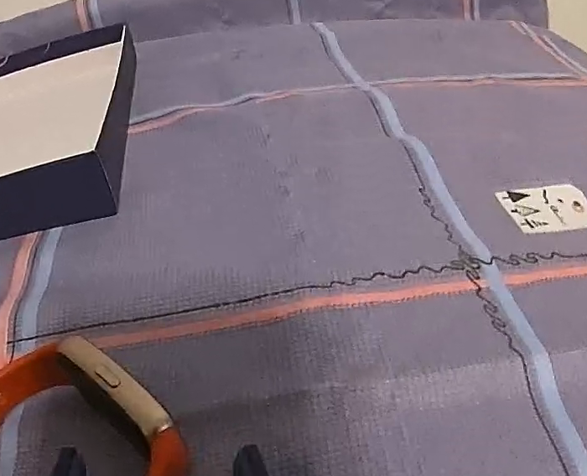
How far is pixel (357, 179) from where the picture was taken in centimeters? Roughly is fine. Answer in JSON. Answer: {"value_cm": 21}
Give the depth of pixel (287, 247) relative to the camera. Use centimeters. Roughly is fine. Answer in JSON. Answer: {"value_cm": 18}
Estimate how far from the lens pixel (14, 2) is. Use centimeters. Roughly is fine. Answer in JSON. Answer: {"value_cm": 38}
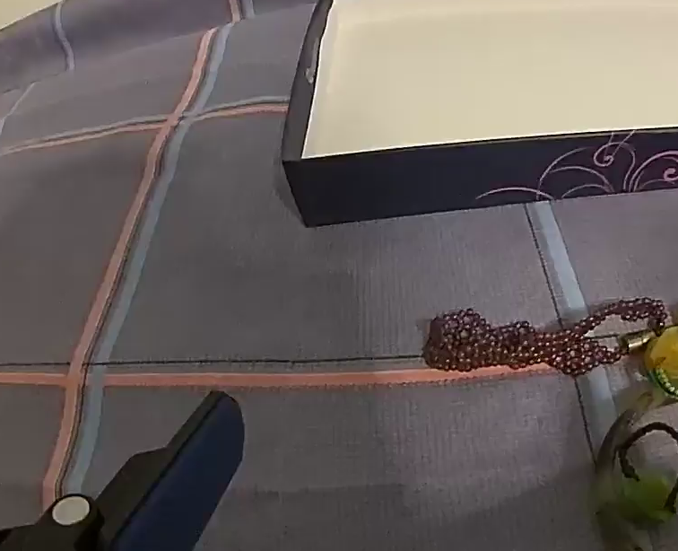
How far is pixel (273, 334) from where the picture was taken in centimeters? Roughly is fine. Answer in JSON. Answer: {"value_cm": 18}
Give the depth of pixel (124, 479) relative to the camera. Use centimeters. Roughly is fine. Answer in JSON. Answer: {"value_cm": 8}
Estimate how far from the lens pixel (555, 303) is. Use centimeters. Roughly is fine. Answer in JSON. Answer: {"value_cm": 17}
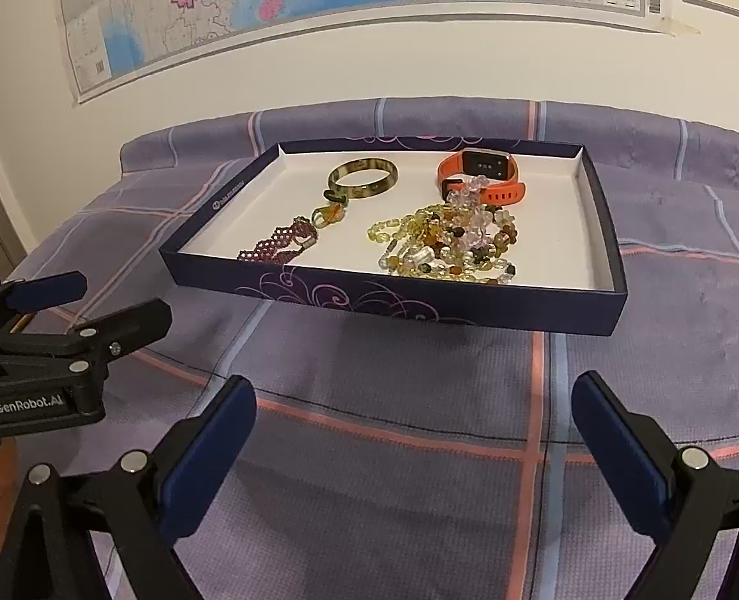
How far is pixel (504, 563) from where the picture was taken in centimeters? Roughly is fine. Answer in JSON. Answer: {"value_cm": 12}
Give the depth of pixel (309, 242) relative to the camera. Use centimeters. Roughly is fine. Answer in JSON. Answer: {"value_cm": 28}
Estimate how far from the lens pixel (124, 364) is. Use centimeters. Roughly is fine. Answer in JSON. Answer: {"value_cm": 22}
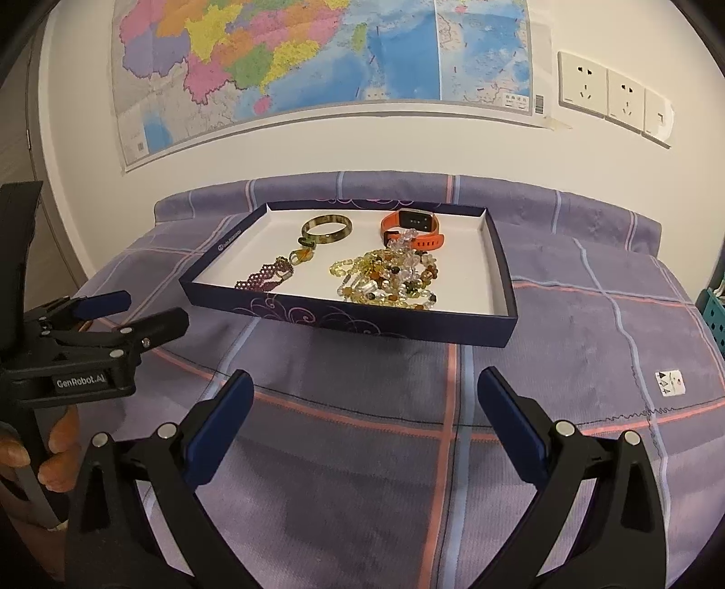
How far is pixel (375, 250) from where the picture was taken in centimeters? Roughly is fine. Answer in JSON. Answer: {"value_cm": 27}
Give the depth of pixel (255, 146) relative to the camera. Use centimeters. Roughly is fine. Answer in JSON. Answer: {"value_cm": 42}
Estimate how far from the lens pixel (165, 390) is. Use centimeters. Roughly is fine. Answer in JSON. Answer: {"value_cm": 17}
